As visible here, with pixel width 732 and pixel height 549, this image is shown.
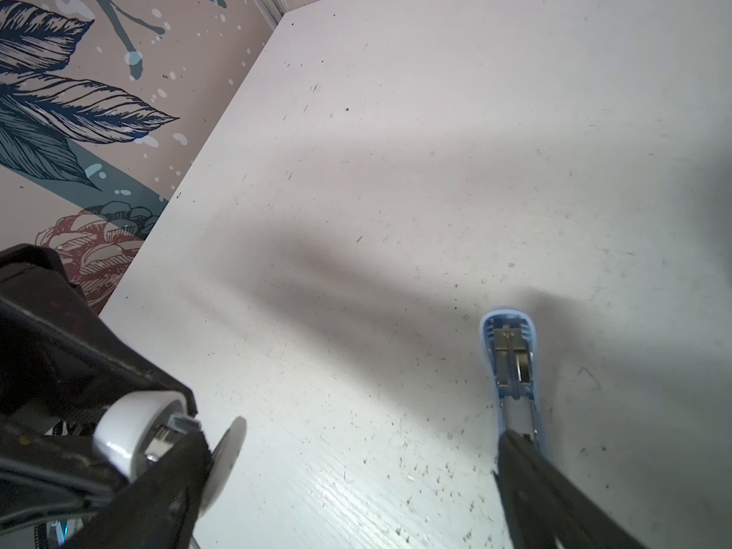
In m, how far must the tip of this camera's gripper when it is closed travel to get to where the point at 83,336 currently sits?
0.102

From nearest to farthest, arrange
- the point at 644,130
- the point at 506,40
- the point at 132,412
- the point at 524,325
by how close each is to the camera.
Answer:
1. the point at 132,412
2. the point at 524,325
3. the point at 644,130
4. the point at 506,40

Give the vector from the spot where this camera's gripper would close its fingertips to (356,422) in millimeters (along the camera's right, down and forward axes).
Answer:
(-2, 56, 142)

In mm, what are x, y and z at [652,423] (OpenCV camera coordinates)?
(148, 72, 167)

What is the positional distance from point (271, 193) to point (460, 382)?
1.035 feet

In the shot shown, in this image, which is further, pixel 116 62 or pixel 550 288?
pixel 116 62

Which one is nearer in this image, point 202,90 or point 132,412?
point 132,412

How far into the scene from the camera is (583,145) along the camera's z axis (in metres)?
0.239

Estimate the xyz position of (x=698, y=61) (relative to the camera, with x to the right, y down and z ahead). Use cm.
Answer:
(23.4, -14.1, 22.5)

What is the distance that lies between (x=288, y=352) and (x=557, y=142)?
0.284m

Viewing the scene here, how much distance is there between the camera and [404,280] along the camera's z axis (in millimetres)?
264

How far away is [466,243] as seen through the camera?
0.251 metres

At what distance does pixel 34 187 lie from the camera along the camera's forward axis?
45.3 cm

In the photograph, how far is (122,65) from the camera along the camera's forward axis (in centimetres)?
49.9

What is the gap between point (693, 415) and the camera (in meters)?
0.162

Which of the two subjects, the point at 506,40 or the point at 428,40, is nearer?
the point at 506,40

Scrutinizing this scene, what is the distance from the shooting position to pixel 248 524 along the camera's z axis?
0.244 metres

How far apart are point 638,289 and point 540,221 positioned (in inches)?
2.73

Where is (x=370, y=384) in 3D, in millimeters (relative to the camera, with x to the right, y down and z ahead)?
(3, 80, 243)

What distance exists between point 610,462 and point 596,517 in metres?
0.138

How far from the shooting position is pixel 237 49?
0.637m

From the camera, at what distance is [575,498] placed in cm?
7.1

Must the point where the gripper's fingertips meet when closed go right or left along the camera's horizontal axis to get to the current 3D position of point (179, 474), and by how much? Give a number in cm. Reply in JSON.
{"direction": "left", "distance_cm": 4.3}

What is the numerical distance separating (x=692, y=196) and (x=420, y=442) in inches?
8.78

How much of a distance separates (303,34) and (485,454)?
65.0 centimetres

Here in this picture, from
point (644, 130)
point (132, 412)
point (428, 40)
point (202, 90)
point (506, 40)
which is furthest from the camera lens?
point (202, 90)

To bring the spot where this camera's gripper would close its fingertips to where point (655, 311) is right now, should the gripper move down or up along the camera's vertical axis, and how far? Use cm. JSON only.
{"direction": "up", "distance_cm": 2.9}
